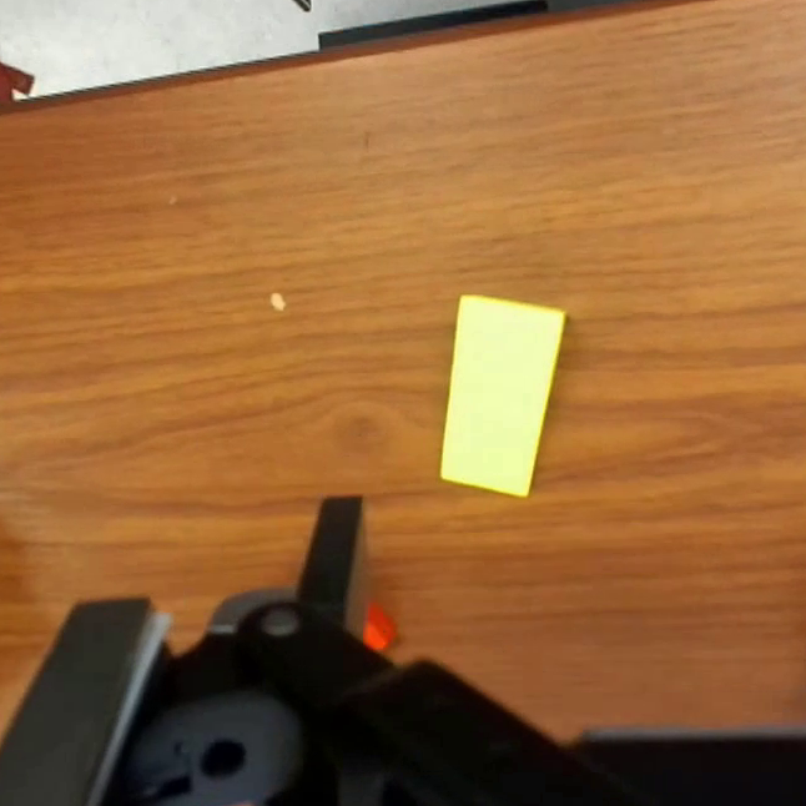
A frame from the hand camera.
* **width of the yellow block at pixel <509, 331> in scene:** 0.03 metres
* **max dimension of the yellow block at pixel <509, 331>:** 0.06 metres
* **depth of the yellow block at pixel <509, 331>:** 0.30 metres
